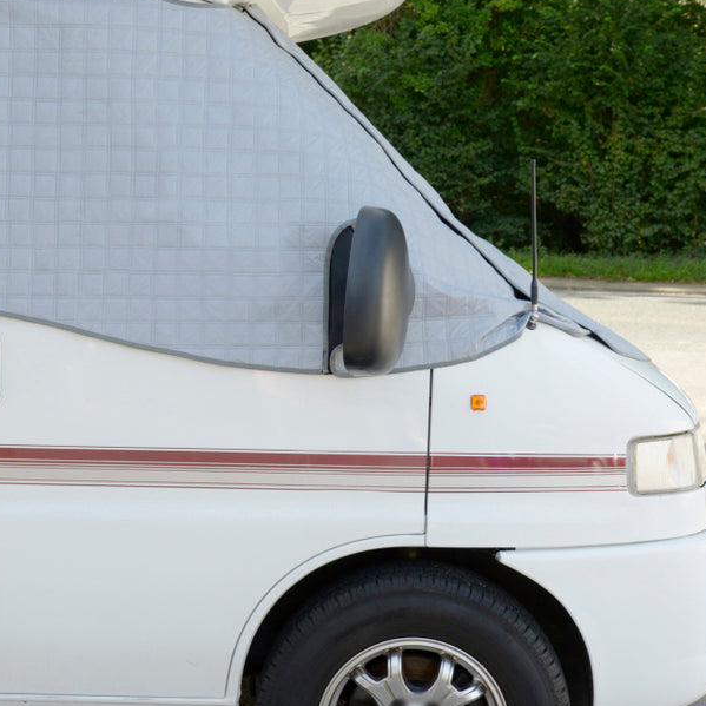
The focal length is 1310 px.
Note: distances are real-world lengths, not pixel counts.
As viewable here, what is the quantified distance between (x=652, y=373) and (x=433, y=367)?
722 millimetres

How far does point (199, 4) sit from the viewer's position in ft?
10.9

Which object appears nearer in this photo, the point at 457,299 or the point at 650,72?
the point at 457,299

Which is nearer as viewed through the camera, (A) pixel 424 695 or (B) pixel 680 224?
(A) pixel 424 695

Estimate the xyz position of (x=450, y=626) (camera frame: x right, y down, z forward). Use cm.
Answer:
(25, 69, 334)

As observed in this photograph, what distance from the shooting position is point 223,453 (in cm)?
326

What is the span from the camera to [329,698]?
3.37 metres

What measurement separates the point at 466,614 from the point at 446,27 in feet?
70.1

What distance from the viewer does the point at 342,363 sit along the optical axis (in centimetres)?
313

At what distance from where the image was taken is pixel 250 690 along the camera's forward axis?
4.50 metres

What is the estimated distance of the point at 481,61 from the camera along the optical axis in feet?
78.0

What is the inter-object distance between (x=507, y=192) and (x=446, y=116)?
180cm

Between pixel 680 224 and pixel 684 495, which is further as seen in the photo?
pixel 680 224

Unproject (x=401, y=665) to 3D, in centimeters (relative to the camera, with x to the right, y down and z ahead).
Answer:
(12, 81, 338)

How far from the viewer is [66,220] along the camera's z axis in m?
3.24

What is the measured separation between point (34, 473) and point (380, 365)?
0.92 m

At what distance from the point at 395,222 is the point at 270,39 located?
0.69 meters

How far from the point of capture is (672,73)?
881 inches

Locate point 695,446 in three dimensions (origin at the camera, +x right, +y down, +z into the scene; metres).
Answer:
(0.93, 0.25, 3.61)

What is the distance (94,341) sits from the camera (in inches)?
127

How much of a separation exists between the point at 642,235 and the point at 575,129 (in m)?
2.19
